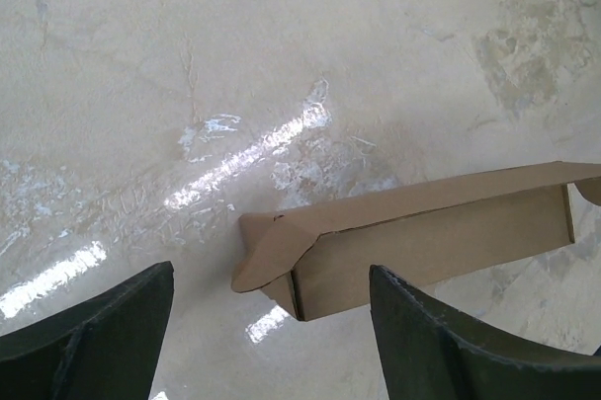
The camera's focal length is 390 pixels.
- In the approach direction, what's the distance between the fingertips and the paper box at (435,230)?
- 4.4 cm
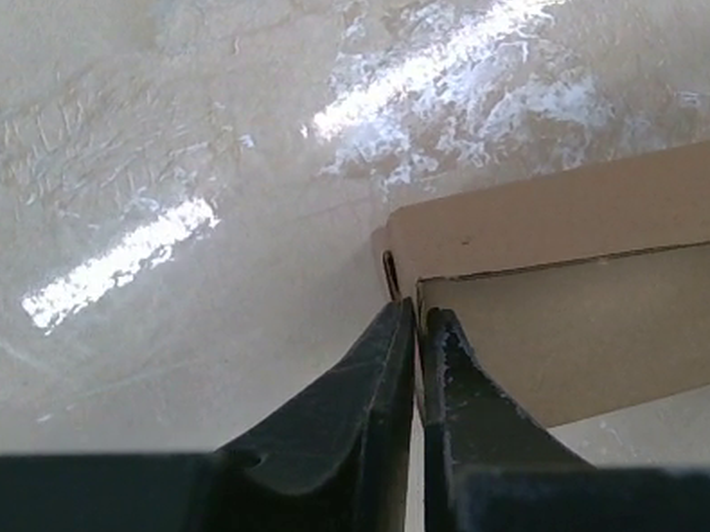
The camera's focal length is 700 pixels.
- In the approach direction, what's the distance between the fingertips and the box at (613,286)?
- 2.1 cm
